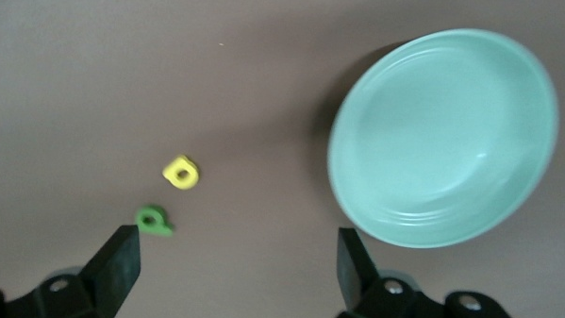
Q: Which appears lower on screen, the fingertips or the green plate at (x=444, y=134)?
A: the fingertips
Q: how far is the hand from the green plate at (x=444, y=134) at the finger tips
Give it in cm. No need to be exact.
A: around 24 centimeters
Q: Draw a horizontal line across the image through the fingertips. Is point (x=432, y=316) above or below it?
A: below
